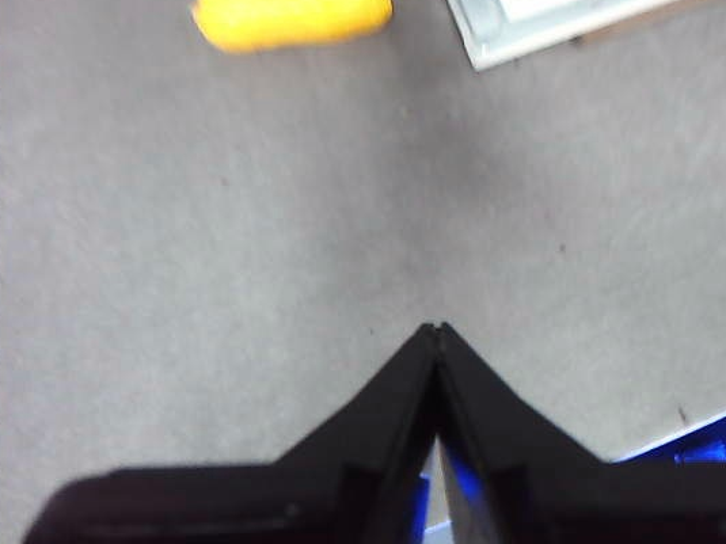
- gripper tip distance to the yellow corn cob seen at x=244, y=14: 36.2 cm
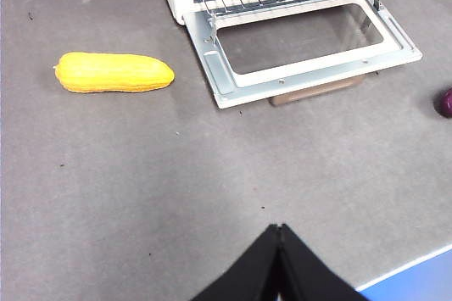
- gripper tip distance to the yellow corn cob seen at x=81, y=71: 42.9 cm
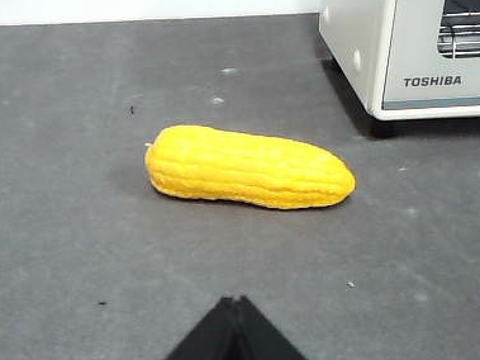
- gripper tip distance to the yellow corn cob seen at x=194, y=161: 24.3 cm
